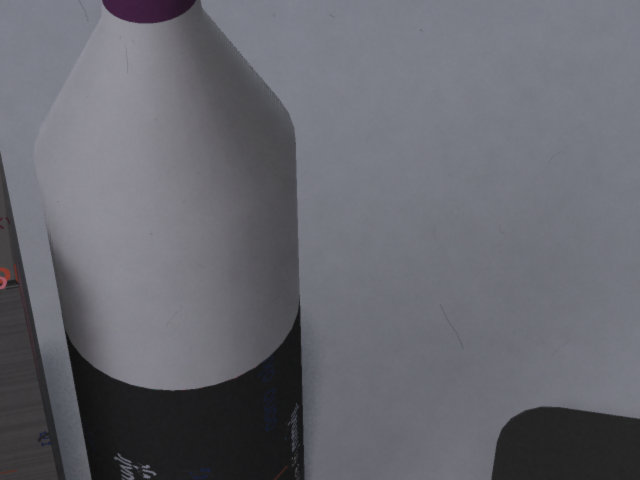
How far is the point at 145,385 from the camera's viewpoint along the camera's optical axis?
22.91 inches

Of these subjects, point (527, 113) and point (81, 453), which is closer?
point (81, 453)

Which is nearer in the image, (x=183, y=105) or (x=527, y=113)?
(x=183, y=105)

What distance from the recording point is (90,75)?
52.1 cm

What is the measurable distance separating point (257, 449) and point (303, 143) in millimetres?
308

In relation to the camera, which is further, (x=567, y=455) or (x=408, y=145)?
(x=408, y=145)

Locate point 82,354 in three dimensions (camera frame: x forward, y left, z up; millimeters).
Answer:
(592, 85, -41)

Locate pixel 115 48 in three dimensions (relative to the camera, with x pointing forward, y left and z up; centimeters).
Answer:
(51.1, 6.3, 5.9)

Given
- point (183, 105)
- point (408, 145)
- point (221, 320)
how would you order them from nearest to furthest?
point (183, 105), point (221, 320), point (408, 145)

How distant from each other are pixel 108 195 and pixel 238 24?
46.2 centimetres

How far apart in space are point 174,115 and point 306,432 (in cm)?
28.1

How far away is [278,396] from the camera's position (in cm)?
61.4

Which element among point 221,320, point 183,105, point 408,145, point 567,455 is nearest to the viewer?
point 183,105

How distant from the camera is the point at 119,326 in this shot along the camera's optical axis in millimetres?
563

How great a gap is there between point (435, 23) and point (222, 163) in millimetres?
469

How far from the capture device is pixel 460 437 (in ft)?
2.494

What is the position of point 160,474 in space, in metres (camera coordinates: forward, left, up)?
(0.619, 0.060, -0.088)

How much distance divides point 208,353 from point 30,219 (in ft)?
1.035

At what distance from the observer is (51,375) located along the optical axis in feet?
2.585

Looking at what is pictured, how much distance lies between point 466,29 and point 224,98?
1.530 feet

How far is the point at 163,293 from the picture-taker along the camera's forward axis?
1.791 feet

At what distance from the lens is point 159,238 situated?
52.7 centimetres

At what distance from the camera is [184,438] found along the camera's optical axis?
0.602 m
